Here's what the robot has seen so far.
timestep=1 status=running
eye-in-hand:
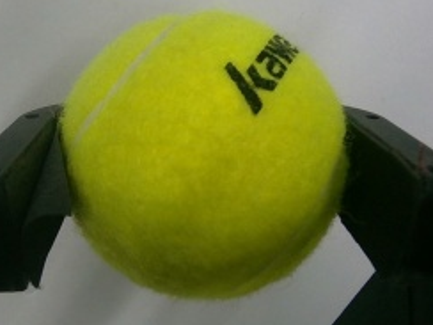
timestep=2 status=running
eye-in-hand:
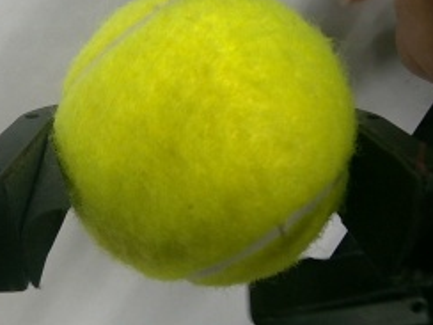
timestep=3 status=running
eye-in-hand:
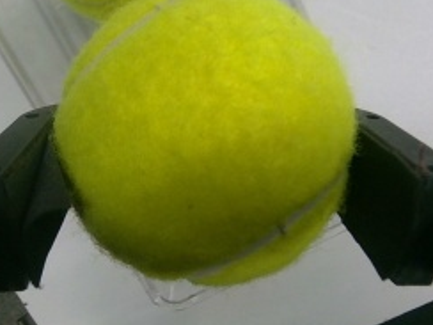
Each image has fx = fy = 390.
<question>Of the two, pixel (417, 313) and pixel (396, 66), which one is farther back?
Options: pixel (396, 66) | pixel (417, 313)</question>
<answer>pixel (417, 313)</answer>
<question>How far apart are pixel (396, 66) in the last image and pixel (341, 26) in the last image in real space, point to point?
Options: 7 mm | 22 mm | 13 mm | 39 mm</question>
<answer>39 mm</answer>
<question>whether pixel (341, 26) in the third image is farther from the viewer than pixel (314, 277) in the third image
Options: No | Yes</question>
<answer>No</answer>
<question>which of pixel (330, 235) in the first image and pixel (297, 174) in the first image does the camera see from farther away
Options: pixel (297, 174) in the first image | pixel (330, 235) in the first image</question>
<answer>pixel (330, 235) in the first image</answer>
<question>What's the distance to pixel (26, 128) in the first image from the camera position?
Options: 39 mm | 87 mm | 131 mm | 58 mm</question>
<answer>87 mm</answer>
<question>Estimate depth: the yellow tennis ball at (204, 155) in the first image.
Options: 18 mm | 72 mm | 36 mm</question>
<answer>72 mm</answer>
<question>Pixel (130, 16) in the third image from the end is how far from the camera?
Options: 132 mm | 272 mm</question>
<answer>132 mm</answer>
